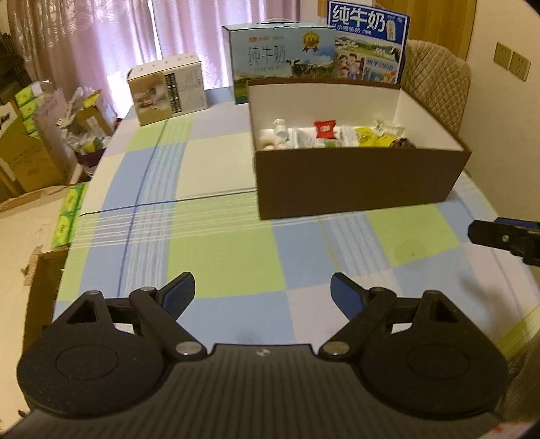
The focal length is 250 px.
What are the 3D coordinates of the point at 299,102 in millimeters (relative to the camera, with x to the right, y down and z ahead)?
(72, -229, 471)

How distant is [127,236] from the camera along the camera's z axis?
349 mm

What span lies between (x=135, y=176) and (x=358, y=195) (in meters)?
0.396

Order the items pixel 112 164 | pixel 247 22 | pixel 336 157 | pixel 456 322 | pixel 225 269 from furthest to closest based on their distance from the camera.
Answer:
pixel 247 22 → pixel 112 164 → pixel 225 269 → pixel 336 157 → pixel 456 322

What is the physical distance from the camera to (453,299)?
0.856 ft

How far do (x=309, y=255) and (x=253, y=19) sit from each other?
1437mm

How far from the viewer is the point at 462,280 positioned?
27.7 centimetres

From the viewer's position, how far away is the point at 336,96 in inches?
18.31

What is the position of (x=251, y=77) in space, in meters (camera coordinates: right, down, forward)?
(-0.030, -0.341, 0.557)

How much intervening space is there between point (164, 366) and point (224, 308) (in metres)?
0.239

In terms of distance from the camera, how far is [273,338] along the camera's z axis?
0.254 m

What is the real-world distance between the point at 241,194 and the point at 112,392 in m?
0.371

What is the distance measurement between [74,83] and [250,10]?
1.194 meters

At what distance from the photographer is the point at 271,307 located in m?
0.279

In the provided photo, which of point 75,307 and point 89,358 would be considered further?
point 75,307

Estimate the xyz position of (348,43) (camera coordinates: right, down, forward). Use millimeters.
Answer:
(234, -477, 553)

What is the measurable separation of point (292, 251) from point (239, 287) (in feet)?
0.278

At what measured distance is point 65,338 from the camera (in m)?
0.050

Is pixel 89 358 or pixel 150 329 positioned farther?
pixel 150 329

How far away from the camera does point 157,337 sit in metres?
0.064

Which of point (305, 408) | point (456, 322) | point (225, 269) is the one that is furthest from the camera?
point (225, 269)

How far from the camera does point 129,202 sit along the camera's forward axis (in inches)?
15.61
